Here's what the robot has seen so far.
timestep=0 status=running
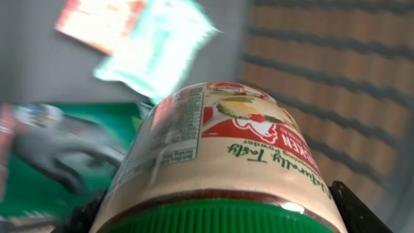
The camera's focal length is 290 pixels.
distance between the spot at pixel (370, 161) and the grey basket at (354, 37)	11cm
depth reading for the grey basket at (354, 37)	25cm
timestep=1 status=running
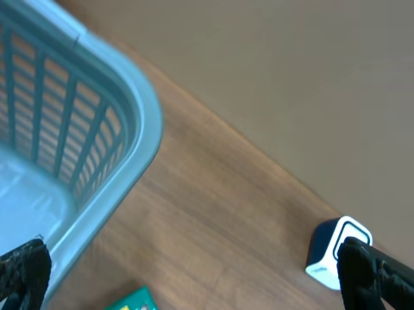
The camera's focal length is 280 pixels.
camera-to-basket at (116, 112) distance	24cm
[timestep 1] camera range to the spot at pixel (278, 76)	52cm
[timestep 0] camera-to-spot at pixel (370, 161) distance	25cm
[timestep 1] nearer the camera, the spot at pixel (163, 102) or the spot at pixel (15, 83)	the spot at pixel (15, 83)
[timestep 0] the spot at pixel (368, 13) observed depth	24cm
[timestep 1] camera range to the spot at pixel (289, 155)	64cm
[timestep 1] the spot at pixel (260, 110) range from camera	60cm
